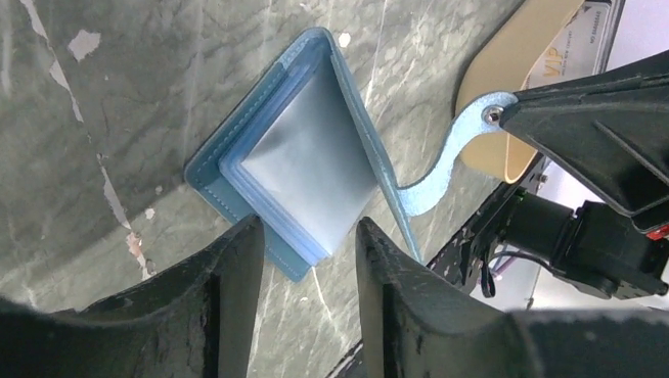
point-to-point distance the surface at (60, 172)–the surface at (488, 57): 262 mm
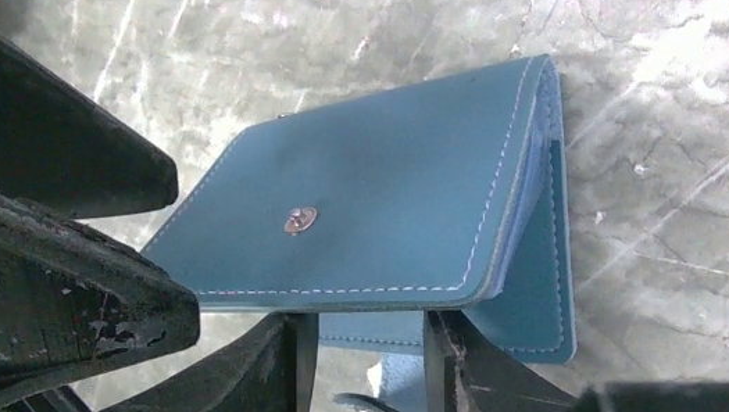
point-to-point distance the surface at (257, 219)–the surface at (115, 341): 52 mm
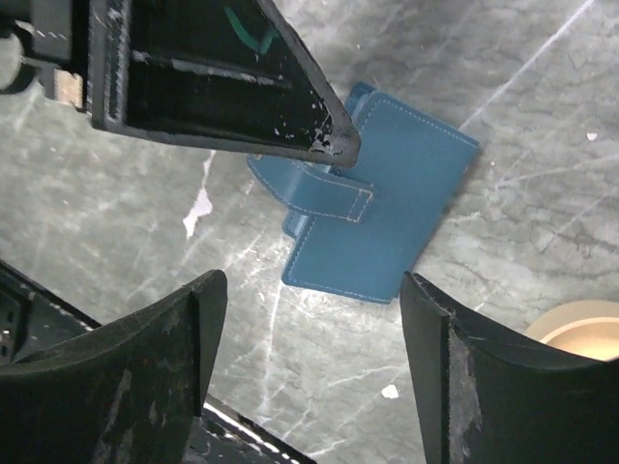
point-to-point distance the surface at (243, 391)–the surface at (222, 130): 216 mm
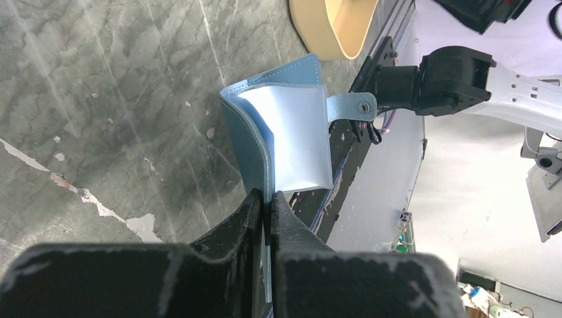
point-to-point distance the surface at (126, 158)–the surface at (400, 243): 807 mm
